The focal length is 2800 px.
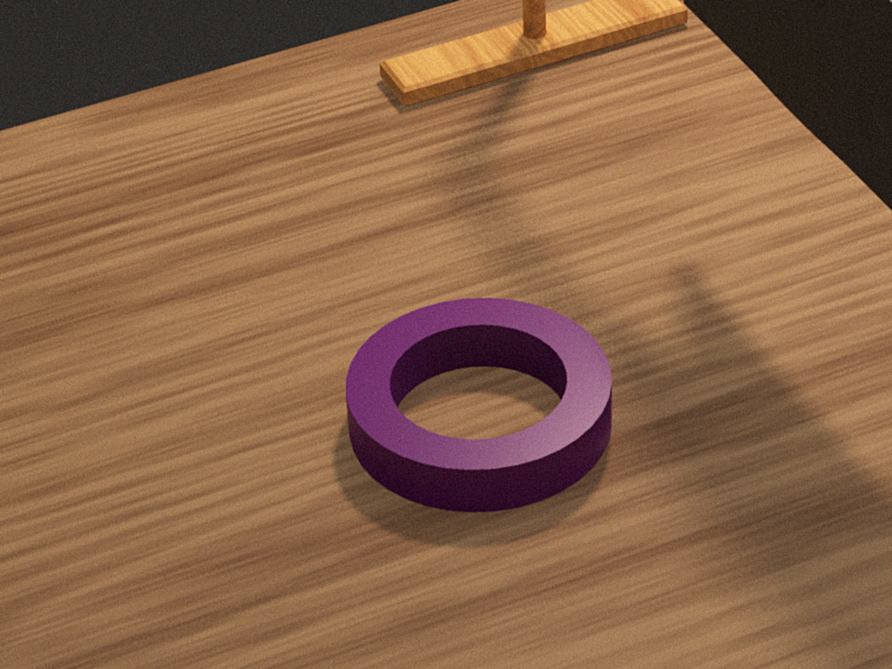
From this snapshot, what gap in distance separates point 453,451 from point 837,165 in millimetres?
292

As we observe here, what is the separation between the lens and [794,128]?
137.0 cm

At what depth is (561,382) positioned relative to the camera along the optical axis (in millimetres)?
1212

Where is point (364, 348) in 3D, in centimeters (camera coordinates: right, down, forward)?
(-3.5, 0.6, 121.4)

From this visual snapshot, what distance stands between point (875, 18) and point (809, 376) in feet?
0.686

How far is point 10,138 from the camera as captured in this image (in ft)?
4.565

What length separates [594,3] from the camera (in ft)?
4.735

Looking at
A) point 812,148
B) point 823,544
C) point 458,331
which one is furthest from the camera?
point 812,148

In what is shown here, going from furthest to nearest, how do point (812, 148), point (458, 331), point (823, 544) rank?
point (812, 148)
point (458, 331)
point (823, 544)

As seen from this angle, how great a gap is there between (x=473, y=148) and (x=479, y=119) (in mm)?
25

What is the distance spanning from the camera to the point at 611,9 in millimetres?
1438

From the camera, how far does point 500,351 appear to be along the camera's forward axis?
1.232 meters

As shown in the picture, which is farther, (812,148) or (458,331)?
(812,148)

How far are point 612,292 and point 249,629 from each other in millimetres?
260

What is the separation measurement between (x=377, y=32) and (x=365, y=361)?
0.297 metres

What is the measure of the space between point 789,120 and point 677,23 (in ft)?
0.325

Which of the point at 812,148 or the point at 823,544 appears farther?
the point at 812,148

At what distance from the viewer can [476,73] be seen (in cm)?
140.3

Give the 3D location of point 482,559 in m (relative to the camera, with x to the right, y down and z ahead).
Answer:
(0.015, 0.092, 1.143)

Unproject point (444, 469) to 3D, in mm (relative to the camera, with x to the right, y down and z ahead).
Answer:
(-1, 55, 1152)

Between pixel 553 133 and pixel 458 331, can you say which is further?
pixel 553 133

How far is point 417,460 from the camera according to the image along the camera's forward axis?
3.793ft

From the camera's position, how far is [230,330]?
1266 mm
